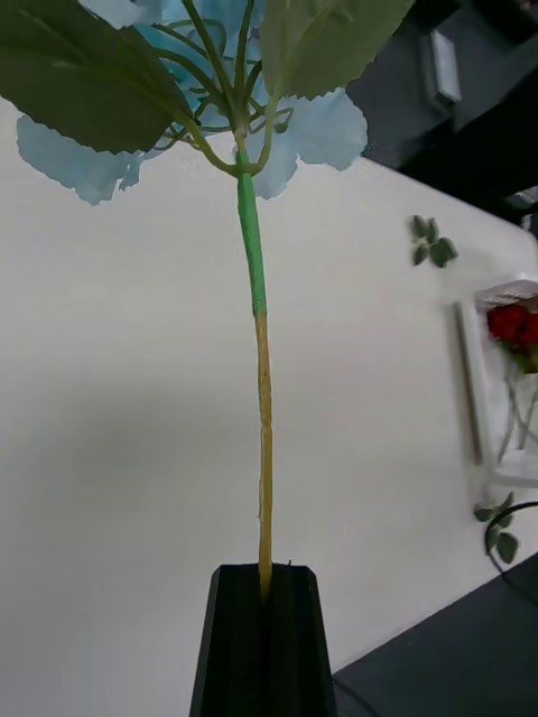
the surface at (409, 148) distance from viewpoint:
2.16m
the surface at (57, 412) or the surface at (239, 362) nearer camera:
The surface at (57, 412)
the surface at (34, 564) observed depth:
0.36m
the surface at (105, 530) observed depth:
0.40m
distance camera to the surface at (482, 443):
0.77m
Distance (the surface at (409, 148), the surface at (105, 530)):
2.29m
